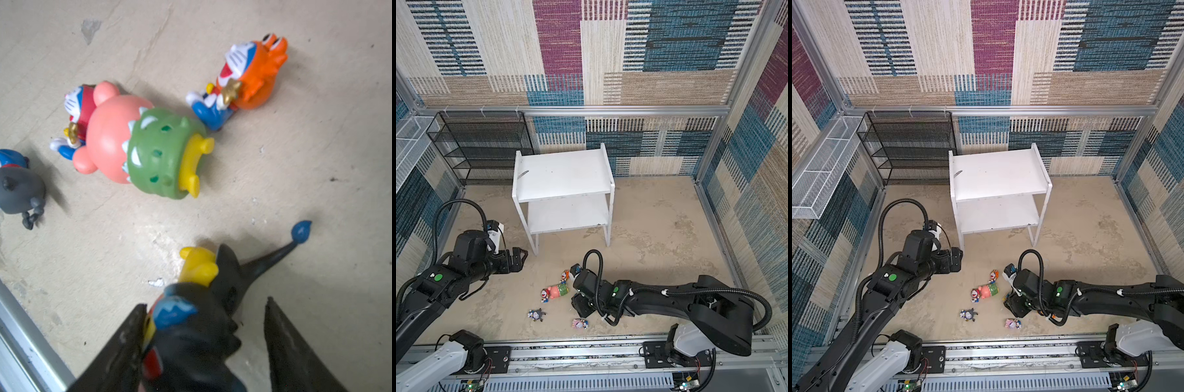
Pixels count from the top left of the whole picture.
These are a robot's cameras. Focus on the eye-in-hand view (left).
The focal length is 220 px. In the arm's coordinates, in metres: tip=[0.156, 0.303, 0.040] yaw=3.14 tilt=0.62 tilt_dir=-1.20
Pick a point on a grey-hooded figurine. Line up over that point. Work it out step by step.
Grey-hooded figurine: at (12, 189)
Spot straight below the gripper: (218, 295)
Gap right in the picture ≈ -0.117 m
Gap up in the picture ≈ 0.057 m
Picture right, in the arm's axes = (cos(yaw), sin(yaw)) = (cos(3.14), sin(3.14)) = (-1.000, 0.002)
Picture up, in the arm's axes = (-sin(yaw), cos(yaw)) = (-0.002, -1.000)
Move = gap right × picture right + gap up × picture up = -0.117 × (-1.000, 0.002) + 0.057 × (-0.002, -1.000) = (0.117, -0.057) m
Goal = tip + move = (0.156, 0.303) + (0.117, -0.057) = (0.273, 0.246) m
Length of the move = √(0.117² + (-0.057)²) = 0.130 m
Already lined up (within 0.02 m)? 0.130 ≥ 0.02, so no
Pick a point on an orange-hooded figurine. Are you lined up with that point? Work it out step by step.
Orange-hooded figurine: at (250, 74)
Spot straight below the gripper: (218, 295)
Gap right in the picture ≈ 0.022 m
Gap up in the picture ≈ 0.099 m
Picture right, in the arm's axes = (cos(yaw), sin(yaw)) = (cos(3.14), sin(3.14)) = (-1.000, 0.002)
Picture up, in the arm's axes = (-sin(yaw), cos(yaw)) = (-0.002, -1.000)
Move = gap right × picture right + gap up × picture up = 0.022 × (-1.000, 0.002) + 0.099 × (-0.002, -1.000) = (-0.022, -0.099) m
Goal = tip + move = (0.156, 0.303) + (-0.022, -0.099) = (0.134, 0.204) m
Length of the move = √((-0.022)² + (-0.099)²) = 0.101 m
Lined up (within 0.02 m)? 0.101 ≥ 0.02, so no
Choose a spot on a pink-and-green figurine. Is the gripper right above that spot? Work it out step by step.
Pink-and-green figurine: at (135, 145)
Spot straight below the gripper: (218, 295)
Gap right in the picture ≈ -0.027 m
Gap up in the picture ≈ 0.069 m
Picture right, in the arm's axes = (cos(yaw), sin(yaw)) = (cos(3.14), sin(3.14)) = (-1.000, 0.002)
Picture up, in the arm's axes = (-sin(yaw), cos(yaw)) = (-0.002, -1.000)
Move = gap right × picture right + gap up × picture up = -0.027 × (-1.000, 0.002) + 0.069 × (-0.002, -1.000) = (0.027, -0.069) m
Goal = tip + move = (0.156, 0.303) + (0.027, -0.069) = (0.183, 0.234) m
Length of the move = √(0.027² + (-0.069)²) = 0.074 m
Lined up (within 0.02 m)? 0.074 ≥ 0.02, so no
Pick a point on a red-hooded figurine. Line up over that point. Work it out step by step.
Red-hooded figurine: at (78, 105)
Spot straight below the gripper: (218, 295)
Gap right in the picture ≈ -0.069 m
Gap up in the picture ≈ 0.098 m
Picture right, in the arm's axes = (cos(yaw), sin(yaw)) = (cos(3.14), sin(3.14)) = (-1.000, 0.002)
Picture up, in the arm's axes = (-sin(yaw), cos(yaw)) = (-0.002, -1.000)
Move = gap right × picture right + gap up × picture up = -0.069 × (-1.000, 0.002) + 0.098 × (-0.002, -1.000) = (0.069, -0.098) m
Goal = tip + move = (0.156, 0.303) + (0.069, -0.098) = (0.225, 0.205) m
Length of the move = √(0.069² + (-0.098)²) = 0.120 m
Already lined up (within 0.02 m)? 0.120 ≥ 0.02, so no
